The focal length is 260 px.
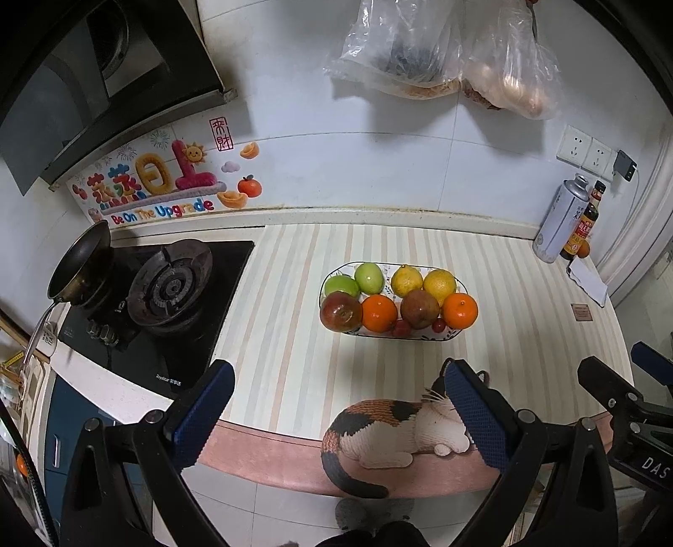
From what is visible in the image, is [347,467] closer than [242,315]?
Yes

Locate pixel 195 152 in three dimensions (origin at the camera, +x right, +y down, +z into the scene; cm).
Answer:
(-33.2, -31.0, 47.4)

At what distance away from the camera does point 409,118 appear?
0.393 metres

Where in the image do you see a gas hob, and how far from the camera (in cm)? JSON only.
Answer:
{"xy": [168, 290], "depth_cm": 51.0}

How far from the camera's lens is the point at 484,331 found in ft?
1.394

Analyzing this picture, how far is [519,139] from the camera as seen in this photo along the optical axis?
367 millimetres

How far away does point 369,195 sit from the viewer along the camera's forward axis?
556mm

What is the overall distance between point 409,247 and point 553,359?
40.7 centimetres

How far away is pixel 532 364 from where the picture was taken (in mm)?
370

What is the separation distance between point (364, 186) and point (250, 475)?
1.958ft

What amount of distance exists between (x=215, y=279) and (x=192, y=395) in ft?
1.684

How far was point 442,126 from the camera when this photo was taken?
0.392 m

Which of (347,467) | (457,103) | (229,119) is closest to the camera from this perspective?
(347,467)

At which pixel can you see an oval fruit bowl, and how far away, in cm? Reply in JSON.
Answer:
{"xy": [451, 333], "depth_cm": 40.6}

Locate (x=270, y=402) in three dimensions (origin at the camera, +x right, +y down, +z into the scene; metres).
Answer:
(-0.111, 0.190, 0.381)

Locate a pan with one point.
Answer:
(80, 261)

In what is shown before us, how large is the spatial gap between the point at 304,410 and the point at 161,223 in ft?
2.272

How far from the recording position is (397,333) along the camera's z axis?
0.397 metres

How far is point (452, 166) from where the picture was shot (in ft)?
1.513

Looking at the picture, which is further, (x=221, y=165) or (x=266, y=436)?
(x=221, y=165)
